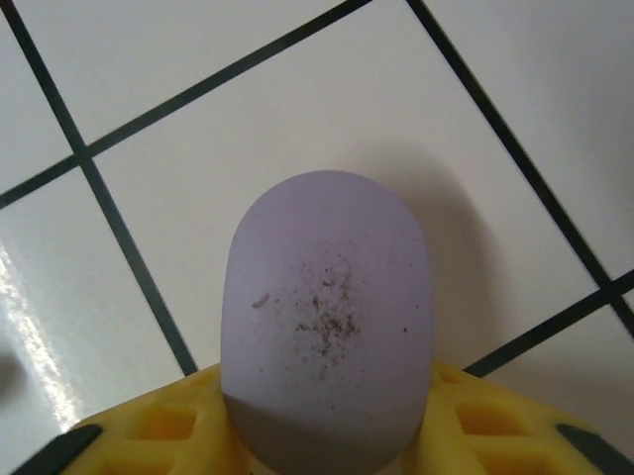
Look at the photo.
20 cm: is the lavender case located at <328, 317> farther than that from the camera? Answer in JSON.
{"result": false}
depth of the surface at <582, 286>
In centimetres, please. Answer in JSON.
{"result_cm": 9.6}
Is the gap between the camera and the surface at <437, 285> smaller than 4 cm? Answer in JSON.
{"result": false}
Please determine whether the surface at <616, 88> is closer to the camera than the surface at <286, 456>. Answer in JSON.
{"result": false}
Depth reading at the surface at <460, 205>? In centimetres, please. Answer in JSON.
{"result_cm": 9.9}
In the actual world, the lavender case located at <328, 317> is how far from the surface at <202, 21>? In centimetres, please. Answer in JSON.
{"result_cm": 9.3}
